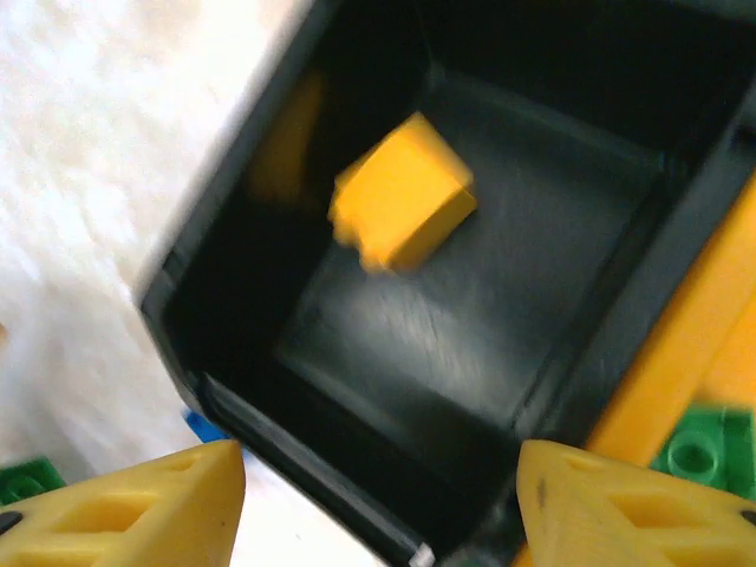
> Sliding the green lego at (706, 451) straight sideways in the image until it meets the yellow-orange lego at (403, 197), which direction would it travel: left or right?
left
> Suppose a light puff of air blows the green lego at (706, 451) slightly toward the camera's left. Do the green lego at (706, 451) and the yellow-orange lego at (403, 197) end up further apart or closer together?
closer together
